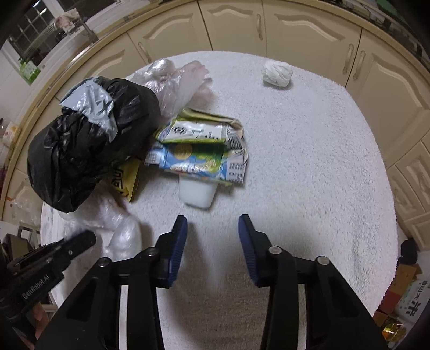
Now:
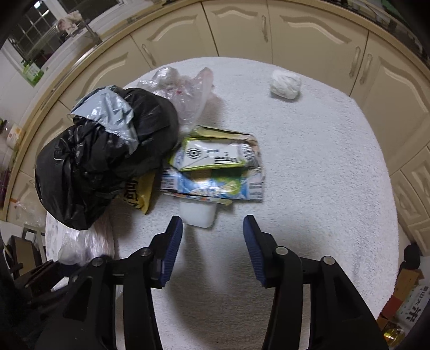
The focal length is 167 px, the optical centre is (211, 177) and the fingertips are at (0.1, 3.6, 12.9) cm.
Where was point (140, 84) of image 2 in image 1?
[135, 76]
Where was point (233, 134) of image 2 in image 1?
[218, 117]
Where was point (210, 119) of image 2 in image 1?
[205, 106]
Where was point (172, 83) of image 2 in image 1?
[166, 74]
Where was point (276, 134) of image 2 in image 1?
[268, 118]
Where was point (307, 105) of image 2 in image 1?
[298, 93]
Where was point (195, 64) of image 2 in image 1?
[190, 58]
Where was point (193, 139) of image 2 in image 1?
[181, 120]
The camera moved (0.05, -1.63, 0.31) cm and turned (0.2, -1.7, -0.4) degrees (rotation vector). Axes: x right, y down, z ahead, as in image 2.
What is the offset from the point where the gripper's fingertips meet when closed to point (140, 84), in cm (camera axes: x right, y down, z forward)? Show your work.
Match in image 1: (135, 76)
Lens distortion: too large to triangulate
Estimated depth ~ 14.5 cm
Right of the camera ~ -7.5 cm
Down from the camera ~ -9.7 cm
Offset = (right, down, depth) - fingertips = (-7.5, -9.7, 14.5) - (0.1, 3.6, 12.9) = (-7.6, -13.3, 1.6) cm
Between the fingers? no
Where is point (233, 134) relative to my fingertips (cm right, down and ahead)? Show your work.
Match in image 1: (218, 117)
Lens distortion: too large to triangulate
Estimated depth ~ 13.1 cm
Right of the camera = (x - centre x) * depth / focal length = (233 - 211) * 13.1 / 167 = 1.7 cm
Down from the camera = (y - centre y) * depth / focal length = (134 - 177) * 13.1 / 167 = -3.4 cm
Offset = (right, down, depth) - fingertips = (1.7, -3.4, 13.1) - (0.1, 3.6, 12.9) = (1.6, -7.0, 0.2) cm
Between the fingers? no
